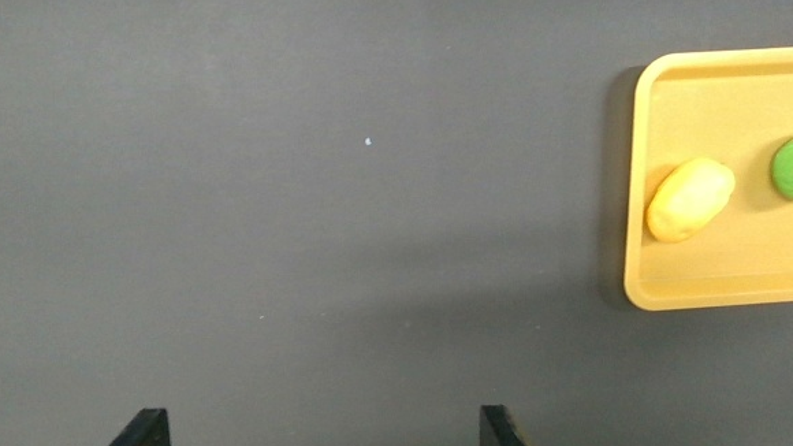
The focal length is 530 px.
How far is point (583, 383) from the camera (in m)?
0.617
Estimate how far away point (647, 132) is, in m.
0.551
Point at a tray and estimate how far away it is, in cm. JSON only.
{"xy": [643, 179], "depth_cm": 53.5}
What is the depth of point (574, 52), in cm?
53.4
